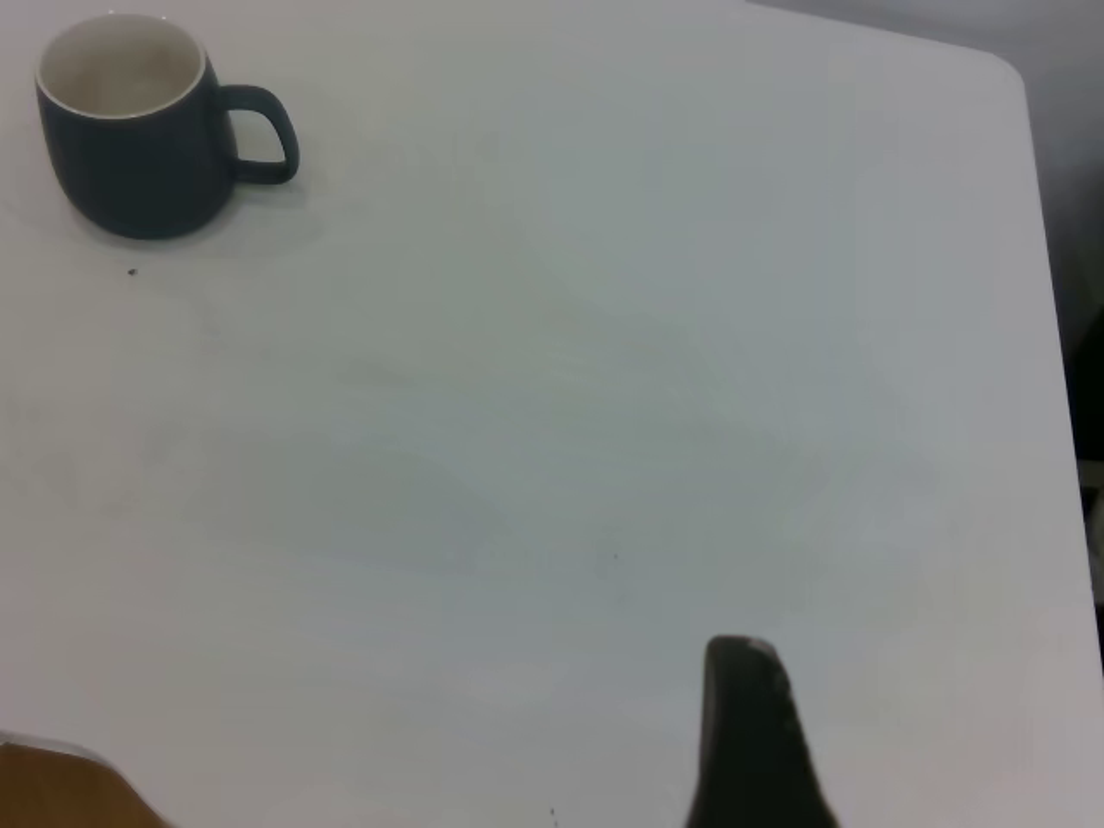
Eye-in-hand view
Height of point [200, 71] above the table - 9.1 cm.
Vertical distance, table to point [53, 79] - 7.6 cm.
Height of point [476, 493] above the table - 0.0 cm.
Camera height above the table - 46.9 cm.
